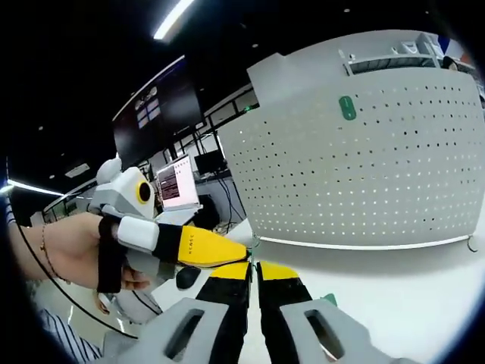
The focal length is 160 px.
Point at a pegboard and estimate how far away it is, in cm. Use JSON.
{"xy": [319, 197], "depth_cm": 33.3}
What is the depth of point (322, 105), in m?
0.252
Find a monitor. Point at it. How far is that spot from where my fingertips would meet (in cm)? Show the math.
Where the fingertips would meet: pixel (265, 251), depth ~ 12.8 cm
Monitor: pixel (209, 162), depth ~ 284.2 cm
Forward = object depth - fingertip depth = 284.2 - 12.8 = 271.4 cm
Right of the fingertips ~ -79.3 cm
Down from the fingertips ~ -49.2 cm
Total distance = sqrt(forward**2 + right**2 + down**2) = sqrt(271.4**2 + (-79.3)**2 + (-49.2)**2) = 287.0 cm
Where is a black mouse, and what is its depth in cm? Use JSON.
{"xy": [187, 274], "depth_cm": 38.9}
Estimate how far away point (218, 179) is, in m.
2.471
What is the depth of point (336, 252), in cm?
33.4
